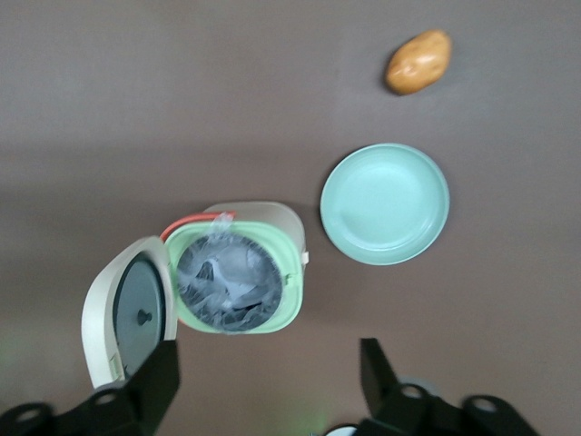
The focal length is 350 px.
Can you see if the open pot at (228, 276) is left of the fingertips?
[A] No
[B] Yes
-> [B]
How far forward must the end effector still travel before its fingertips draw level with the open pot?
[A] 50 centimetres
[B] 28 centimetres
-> [B]
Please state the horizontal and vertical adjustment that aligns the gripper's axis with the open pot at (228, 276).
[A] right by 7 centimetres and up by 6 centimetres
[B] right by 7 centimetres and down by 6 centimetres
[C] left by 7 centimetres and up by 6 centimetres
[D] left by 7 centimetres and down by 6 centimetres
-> [D]
